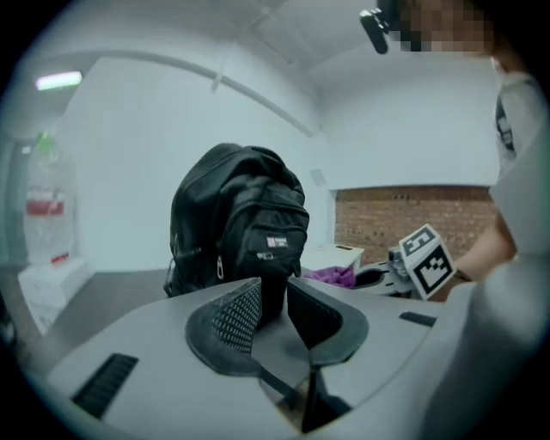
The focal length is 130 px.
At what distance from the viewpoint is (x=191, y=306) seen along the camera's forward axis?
0.06 meters

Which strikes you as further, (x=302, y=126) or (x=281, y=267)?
(x=302, y=126)

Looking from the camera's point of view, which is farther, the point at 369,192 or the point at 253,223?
the point at 369,192

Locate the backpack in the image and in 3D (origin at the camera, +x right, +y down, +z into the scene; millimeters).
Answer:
(241, 219), at (-53, 7, 207)

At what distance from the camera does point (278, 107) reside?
1.09 meters

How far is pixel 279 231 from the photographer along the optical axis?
0.30m

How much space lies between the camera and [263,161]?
0.26 meters

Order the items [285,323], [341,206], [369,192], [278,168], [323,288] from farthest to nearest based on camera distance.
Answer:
[341,206] > [369,192] > [285,323] > [278,168] > [323,288]

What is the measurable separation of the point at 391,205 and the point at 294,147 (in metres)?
1.25

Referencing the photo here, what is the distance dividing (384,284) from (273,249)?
0.21 m

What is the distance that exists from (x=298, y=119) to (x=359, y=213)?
1321mm

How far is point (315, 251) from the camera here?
1145 millimetres

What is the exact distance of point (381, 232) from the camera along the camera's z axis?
118.9 centimetres

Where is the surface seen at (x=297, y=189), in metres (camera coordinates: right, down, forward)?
(0.066, -0.073, 0.363)

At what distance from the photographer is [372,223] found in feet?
4.18

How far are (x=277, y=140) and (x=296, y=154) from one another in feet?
0.94

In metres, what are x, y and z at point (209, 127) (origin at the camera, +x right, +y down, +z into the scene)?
(-0.450, -0.603, 0.739)

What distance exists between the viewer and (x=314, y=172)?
150.0cm
